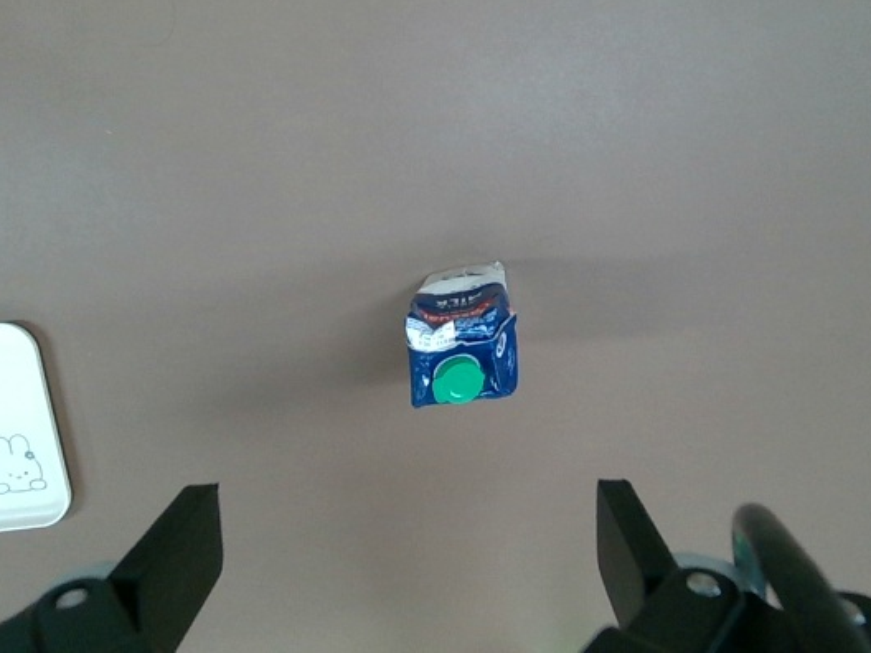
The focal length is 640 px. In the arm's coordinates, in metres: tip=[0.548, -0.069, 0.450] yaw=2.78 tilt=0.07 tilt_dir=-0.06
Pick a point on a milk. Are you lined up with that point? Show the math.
Milk: at (462, 348)
Going straight down, the gripper lands at: (466, 257)
Gap right in the picture ≈ 0.003 m
Gap up in the picture ≈ -0.034 m
Picture right, in the arm's axes = (cos(yaw), sin(yaw)) = (cos(2.78), sin(2.78)) = (-0.935, 0.354)
Picture up, in the arm's axes = (-sin(yaw), cos(yaw)) = (-0.354, -0.935)
Move = gap right × picture right + gap up × picture up = 0.003 × (-0.935, 0.354) + (-0.034) × (-0.354, -0.935) = (0.009, 0.033) m
New position = tip + move = (0.548, -0.069) + (0.009, 0.033) = (0.557, -0.036) m
Length of the move = √(0.009² + 0.033²) = 0.034 m
Lined up (within 0.02 m)? 0.034 ≥ 0.02, so no
